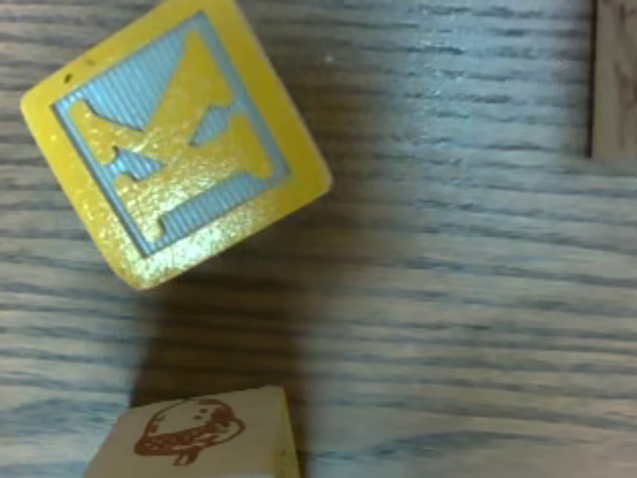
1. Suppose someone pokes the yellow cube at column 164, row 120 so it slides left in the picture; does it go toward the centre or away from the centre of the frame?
Away from the centre
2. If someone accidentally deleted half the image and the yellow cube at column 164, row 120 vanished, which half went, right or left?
Left
